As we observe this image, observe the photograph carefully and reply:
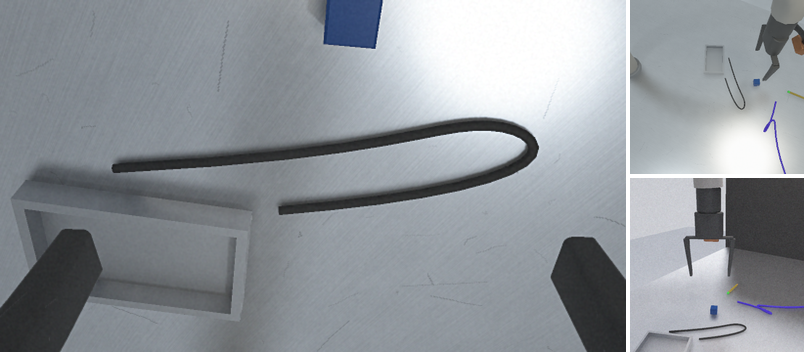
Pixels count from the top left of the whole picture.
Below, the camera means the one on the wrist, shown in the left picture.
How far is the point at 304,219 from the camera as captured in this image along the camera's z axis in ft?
0.969

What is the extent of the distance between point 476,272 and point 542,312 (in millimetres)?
60

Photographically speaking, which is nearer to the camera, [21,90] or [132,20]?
[132,20]

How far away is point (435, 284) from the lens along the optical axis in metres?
0.323

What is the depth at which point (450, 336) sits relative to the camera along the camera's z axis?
0.353 m

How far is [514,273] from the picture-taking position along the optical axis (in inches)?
12.36

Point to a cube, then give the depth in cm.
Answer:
(352, 22), 20.4 cm

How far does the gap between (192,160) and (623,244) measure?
0.248 m

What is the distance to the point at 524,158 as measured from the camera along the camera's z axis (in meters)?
0.261

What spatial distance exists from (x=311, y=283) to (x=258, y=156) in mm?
103

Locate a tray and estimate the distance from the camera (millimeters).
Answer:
(144,251), 312 millimeters

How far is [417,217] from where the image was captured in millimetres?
291

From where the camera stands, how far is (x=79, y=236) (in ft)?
0.361

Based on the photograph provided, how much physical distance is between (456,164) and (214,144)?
0.416 feet

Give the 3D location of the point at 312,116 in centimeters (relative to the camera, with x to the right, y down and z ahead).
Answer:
(0.0, -3.0, 25.5)

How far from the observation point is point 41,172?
28.3 cm

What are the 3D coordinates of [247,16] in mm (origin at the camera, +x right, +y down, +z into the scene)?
(-29, -70, 227)

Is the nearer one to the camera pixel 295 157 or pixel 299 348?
pixel 295 157
